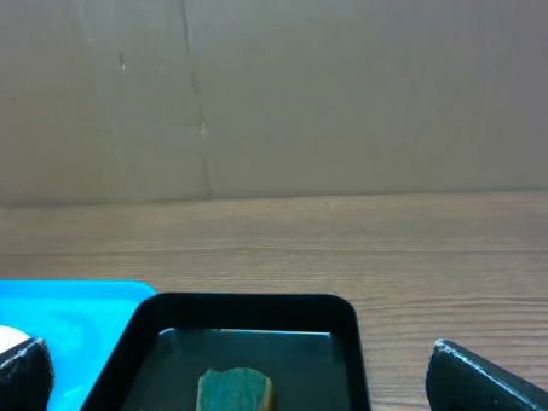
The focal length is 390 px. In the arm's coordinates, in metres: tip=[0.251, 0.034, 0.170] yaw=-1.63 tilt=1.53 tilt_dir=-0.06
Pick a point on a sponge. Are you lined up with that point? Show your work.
Sponge: at (235, 403)
Spot straight below the gripper: below the image
Offset right in the image ≈ -0.017 m
Offset up in the image ≈ 0.108 m
Image right, in the arm's axes = (cos(yaw), sin(yaw)) = (cos(-1.63), sin(-1.63)) = (-0.059, -0.998)
Image up, in the arm's axes = (-sin(yaw), cos(yaw)) = (0.998, -0.059)
Move = offset right * image right + offset up * image up = -0.017 * (-0.059, -0.998) + 0.108 * (0.998, -0.059) = (0.109, 0.011) m
Target = tip + move = (0.251, 0.034) + (0.109, 0.011) = (0.360, 0.045) m
Distance to move = sqrt(0.109^2 + 0.011^2) = 0.110 m
Lined up (within 0.02 m)? 0.110 >= 0.02, so no
